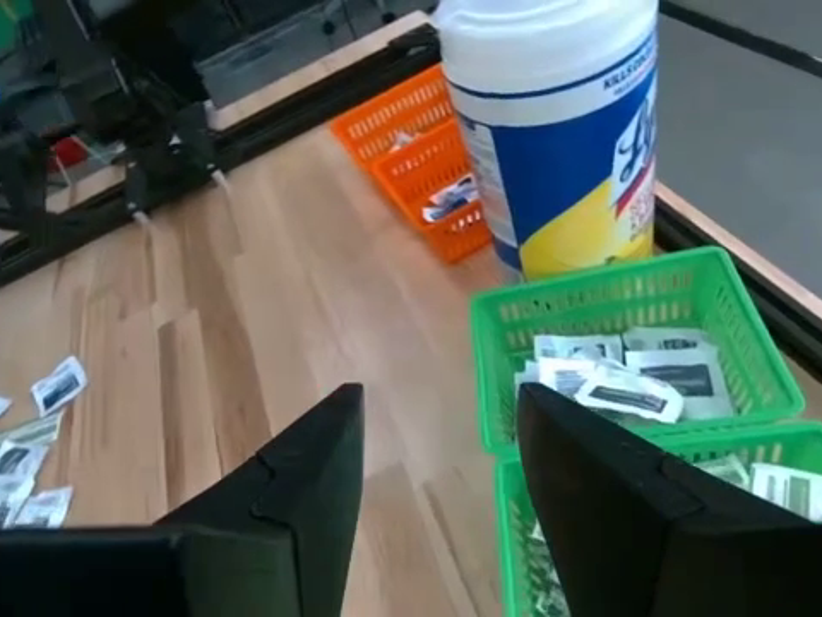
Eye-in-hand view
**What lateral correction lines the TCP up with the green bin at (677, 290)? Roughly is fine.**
From here, 16 cm to the right.

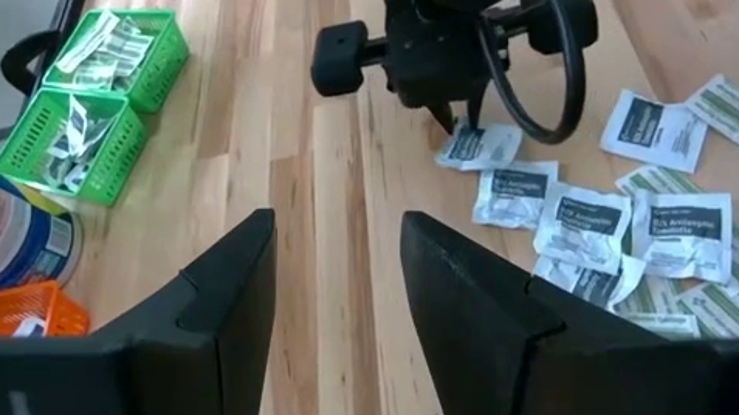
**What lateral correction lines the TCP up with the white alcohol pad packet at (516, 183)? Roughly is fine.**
From here, 15 cm to the right.

